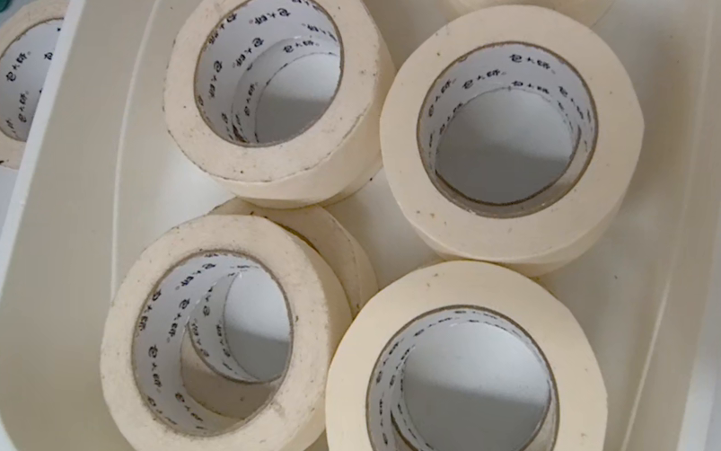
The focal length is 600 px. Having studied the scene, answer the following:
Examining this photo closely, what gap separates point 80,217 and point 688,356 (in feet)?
1.03

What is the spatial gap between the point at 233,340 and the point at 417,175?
0.16m

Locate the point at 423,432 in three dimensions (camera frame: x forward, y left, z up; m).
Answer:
(0.315, -0.035, -0.104)

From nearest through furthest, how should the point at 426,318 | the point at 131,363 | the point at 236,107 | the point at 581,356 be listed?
the point at 581,356
the point at 426,318
the point at 131,363
the point at 236,107

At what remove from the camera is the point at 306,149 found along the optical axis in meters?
0.30

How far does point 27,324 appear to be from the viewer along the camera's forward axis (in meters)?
0.32

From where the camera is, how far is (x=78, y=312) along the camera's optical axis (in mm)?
347

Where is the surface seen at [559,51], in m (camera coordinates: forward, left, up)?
(0.278, -0.093, 0.074)

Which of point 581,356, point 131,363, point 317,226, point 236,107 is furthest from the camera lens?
point 236,107

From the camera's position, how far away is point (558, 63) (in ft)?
0.92

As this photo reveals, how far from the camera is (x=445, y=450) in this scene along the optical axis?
0.31 metres

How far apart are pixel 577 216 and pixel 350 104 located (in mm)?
119

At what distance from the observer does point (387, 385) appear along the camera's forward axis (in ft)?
0.92

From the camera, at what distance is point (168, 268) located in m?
0.30

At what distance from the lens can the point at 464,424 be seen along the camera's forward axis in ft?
1.02

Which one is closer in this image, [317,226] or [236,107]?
[317,226]

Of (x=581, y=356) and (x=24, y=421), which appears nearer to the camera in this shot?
(x=581, y=356)

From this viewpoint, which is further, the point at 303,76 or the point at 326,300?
the point at 303,76

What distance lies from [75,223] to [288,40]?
0.15 meters

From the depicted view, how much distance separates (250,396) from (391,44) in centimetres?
21.4

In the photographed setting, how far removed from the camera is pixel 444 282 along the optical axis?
262mm

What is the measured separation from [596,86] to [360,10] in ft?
0.40

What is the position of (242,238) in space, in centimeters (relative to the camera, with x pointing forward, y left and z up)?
(29.4, 5.4, -0.7)
